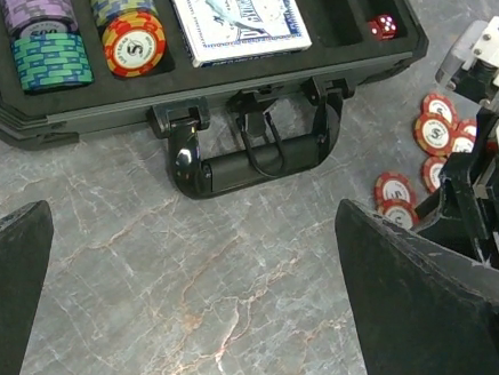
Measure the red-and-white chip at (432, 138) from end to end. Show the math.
True span ≈ 3.7 cm
Opposite edges: (430, 154), (436, 114)
Apparent span = sqrt((436 - 430)^2 + (154 - 114)^2) = 40 px
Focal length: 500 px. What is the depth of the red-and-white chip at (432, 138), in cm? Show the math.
Depth = focal length * true span / apparent span = 500 * 3.7 / 40 = 46.2 cm
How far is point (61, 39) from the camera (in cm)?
26.9
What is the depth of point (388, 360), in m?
0.109
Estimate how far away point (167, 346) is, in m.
0.301
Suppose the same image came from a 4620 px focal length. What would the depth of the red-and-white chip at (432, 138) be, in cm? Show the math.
Depth = focal length * true span / apparent span = 4620 * 3.7 / 40 = 427.4 cm
